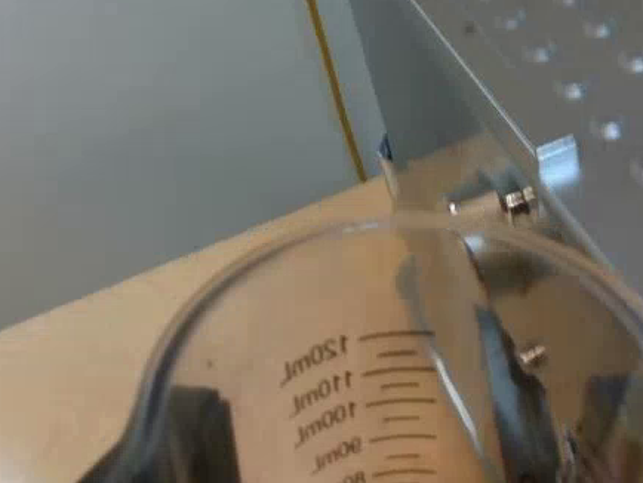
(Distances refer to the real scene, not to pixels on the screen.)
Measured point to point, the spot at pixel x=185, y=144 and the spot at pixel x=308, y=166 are 18 cm apart.
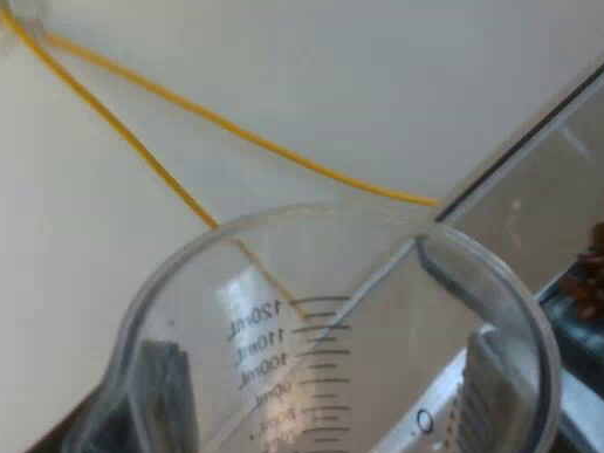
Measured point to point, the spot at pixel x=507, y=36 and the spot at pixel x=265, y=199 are 42 cm apart.
